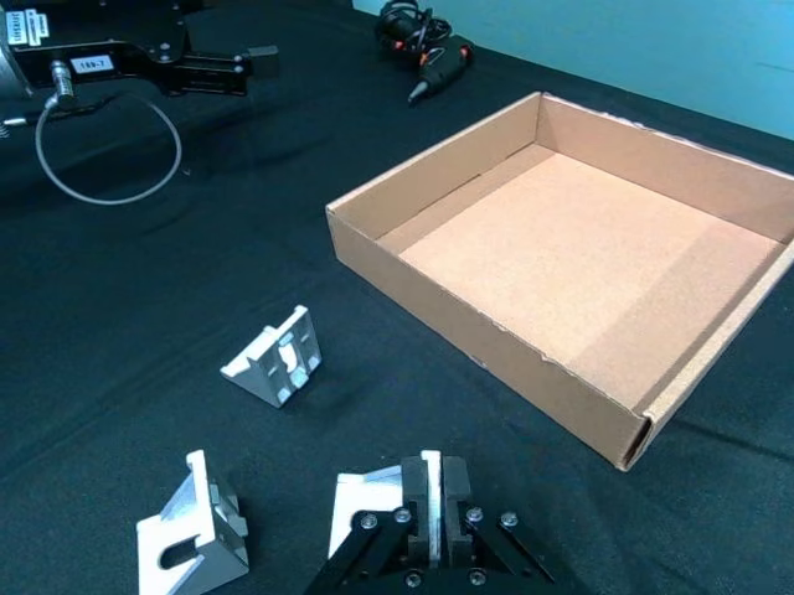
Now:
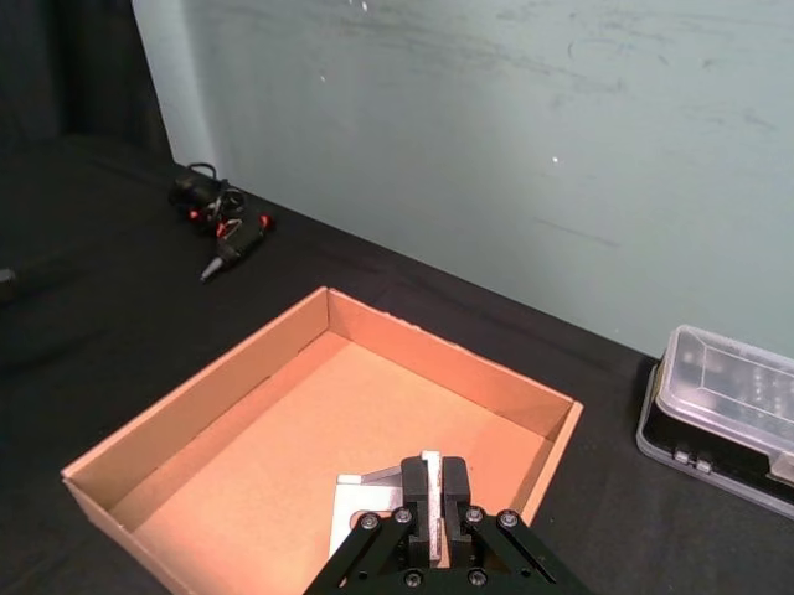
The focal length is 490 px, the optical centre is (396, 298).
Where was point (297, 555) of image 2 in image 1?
[518, 301]
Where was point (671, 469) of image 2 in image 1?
out of view
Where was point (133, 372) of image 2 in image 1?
[357, 168]
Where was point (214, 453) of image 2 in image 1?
[435, 225]
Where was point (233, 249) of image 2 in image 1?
[438, 74]
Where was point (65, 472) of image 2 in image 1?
[329, 206]
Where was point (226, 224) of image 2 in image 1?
[428, 54]
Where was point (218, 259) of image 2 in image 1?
[424, 83]
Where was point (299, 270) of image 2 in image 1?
[500, 97]
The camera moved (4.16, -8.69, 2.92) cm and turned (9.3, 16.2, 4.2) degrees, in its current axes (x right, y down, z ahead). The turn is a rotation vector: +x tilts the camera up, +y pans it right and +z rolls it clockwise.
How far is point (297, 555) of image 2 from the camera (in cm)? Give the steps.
In image 1: (518, 301)
Lens distortion: small
Without the rotation = (518, 301) rotated by (-9.3, -16.2, -4.2) degrees = (380, 377)
Parallax in y = 377 − 555 = -178 px
Pixels from centre = 377 − 298 = 79 px
Depth = (focal length × move down − pixels from centre × move ahead) ÷ parallax = (490 × (-8.69) − 79 × 2.92) ÷ (-178) = (-4258.1 − 230.68) ÷ (-178) = -4488.78 ÷ (-178) = 25.2 cm
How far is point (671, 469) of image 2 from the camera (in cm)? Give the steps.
In image 1: out of view, so can't triangulate
Depth ≈ 30.8 cm
